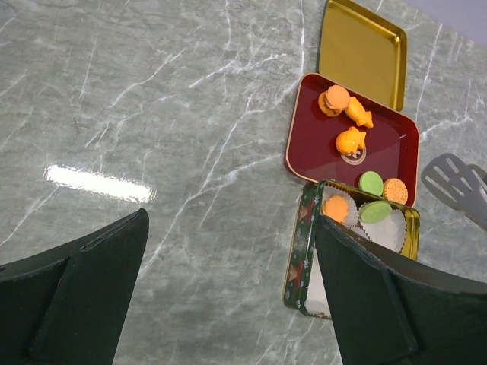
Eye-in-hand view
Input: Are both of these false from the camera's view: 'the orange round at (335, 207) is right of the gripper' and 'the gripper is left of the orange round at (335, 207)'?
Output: No
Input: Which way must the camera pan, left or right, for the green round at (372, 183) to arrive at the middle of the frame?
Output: Right
